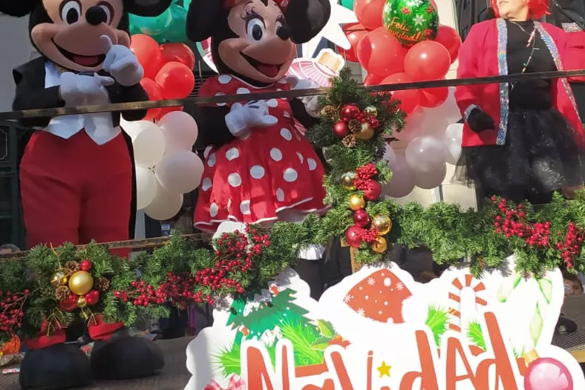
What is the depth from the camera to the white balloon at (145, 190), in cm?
449.6
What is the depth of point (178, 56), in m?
5.422
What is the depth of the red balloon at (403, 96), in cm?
474.6
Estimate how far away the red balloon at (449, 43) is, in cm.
549.6
